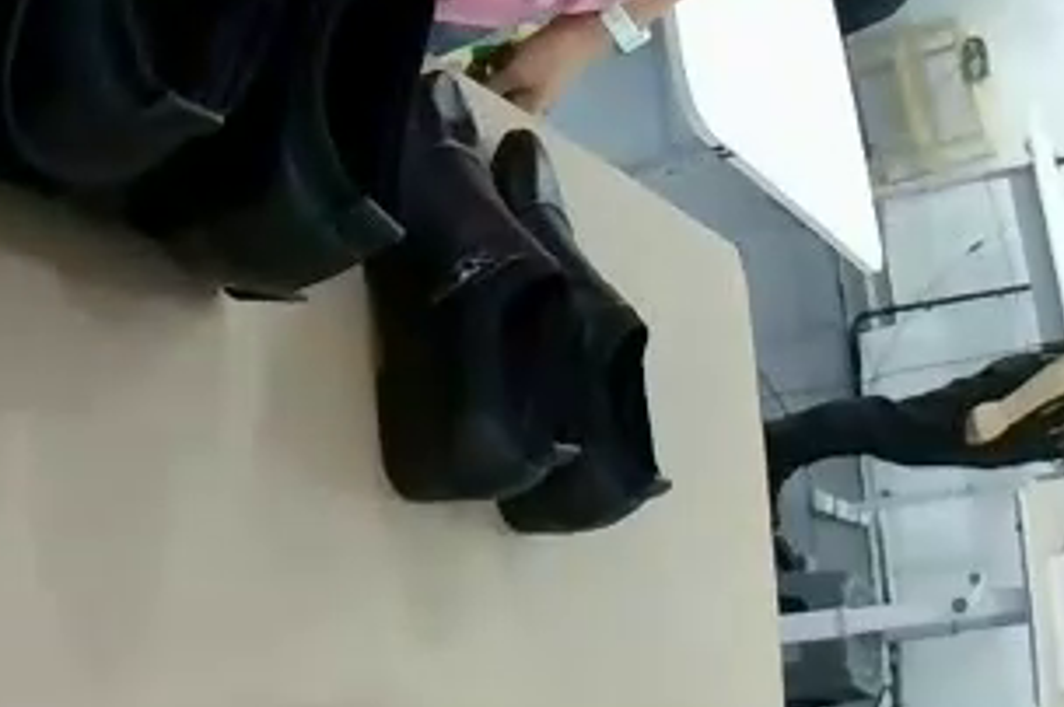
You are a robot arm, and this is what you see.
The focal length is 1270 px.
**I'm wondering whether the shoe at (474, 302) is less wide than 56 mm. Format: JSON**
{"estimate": false}

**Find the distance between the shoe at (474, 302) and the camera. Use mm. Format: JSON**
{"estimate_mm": 675}

